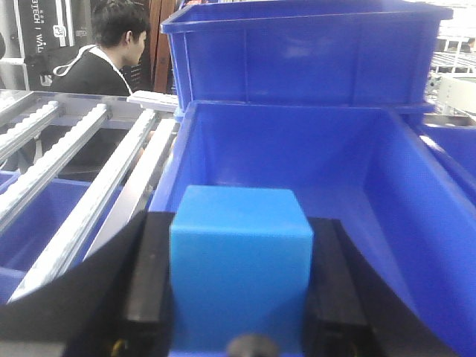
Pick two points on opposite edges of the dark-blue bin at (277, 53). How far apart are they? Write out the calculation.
Real span ≈ 42.8 cm
Edge pixels: (171, 56), (432, 51)
Apparent span = √((432 − 171)² + (56 − 51)²) = 261 px
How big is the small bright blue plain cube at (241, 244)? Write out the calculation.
Real span ≈ 4.1 cm
Edge pixels: (240, 333), (242, 187)
Apparent span = √((242 − 240)² + (333 − 187)²) = 146 px
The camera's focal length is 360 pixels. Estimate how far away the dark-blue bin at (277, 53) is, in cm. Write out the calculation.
Depth = focal length × real span ÷ apparent span = 360 × 42.8 ÷ 261 = 59.0 cm
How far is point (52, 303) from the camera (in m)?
0.070
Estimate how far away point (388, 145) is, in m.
0.588
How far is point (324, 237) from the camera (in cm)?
10.4
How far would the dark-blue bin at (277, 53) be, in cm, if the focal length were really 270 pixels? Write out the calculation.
Depth = focal length × real span ÷ apparent span = 270 × 42.8 ÷ 261 = 44.3 cm
